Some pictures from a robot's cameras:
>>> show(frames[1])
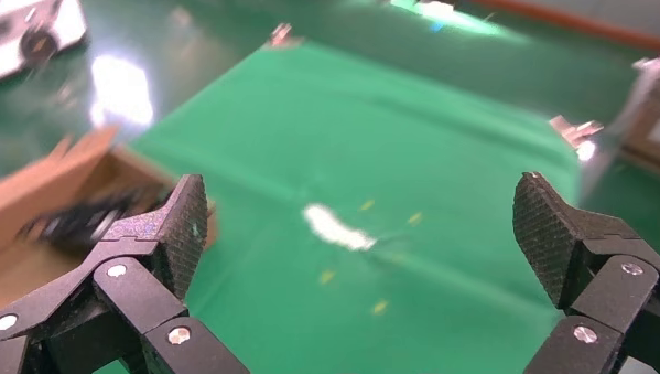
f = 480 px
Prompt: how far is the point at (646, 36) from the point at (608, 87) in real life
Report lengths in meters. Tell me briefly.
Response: That's roughly 0.67 meters.

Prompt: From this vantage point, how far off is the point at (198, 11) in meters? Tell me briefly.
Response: Its depth is about 2.70 meters.

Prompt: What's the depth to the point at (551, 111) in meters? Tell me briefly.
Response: I'd say 2.23 meters.

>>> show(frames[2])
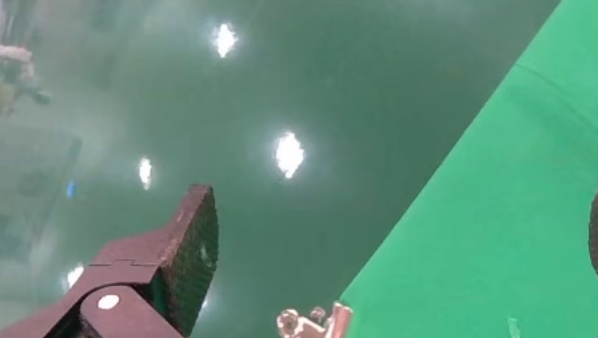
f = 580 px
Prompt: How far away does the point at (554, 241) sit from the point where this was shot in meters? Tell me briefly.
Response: About 0.33 meters.

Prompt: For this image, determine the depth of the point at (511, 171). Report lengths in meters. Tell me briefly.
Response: About 0.35 meters from the camera.

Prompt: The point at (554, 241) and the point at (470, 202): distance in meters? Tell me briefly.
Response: About 0.06 meters.

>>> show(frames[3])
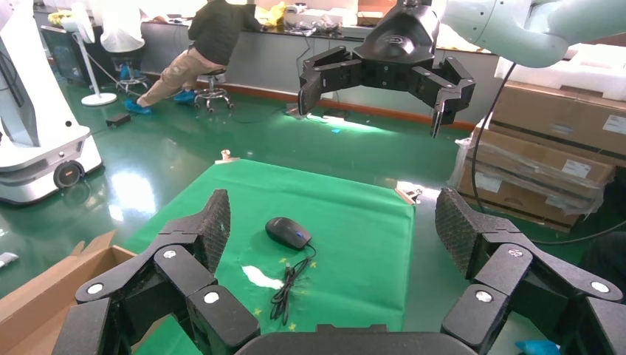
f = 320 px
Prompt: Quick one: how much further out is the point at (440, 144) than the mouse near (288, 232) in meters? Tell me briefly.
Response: The point at (440, 144) is 2.18 meters farther back.

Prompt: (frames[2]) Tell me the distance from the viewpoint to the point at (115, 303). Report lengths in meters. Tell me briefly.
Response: Looks like 0.11 meters.

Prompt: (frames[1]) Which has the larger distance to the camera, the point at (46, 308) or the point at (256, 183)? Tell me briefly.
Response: That's the point at (256, 183).

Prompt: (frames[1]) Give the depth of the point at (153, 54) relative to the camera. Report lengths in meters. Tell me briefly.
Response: I'd estimate 2.35 meters.

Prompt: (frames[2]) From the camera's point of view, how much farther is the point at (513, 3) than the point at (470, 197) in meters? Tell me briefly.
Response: Just about 0.09 meters.

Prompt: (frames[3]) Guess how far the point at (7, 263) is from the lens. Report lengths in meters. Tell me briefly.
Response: About 1.61 meters from the camera.

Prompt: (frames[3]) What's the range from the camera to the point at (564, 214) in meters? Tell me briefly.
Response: About 1.75 meters from the camera.

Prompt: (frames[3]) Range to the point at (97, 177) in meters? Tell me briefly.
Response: It's roughly 2.26 meters from the lens.

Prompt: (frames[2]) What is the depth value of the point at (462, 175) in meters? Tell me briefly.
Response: Around 0.38 meters.

